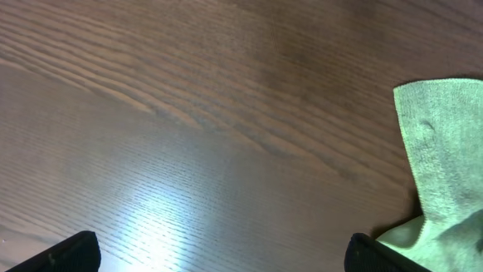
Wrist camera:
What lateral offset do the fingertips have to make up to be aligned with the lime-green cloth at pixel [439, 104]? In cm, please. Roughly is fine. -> 24 centimeters right
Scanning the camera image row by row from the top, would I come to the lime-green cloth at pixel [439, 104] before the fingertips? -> yes
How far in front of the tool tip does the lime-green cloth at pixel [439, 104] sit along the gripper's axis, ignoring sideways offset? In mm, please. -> 214 millimeters
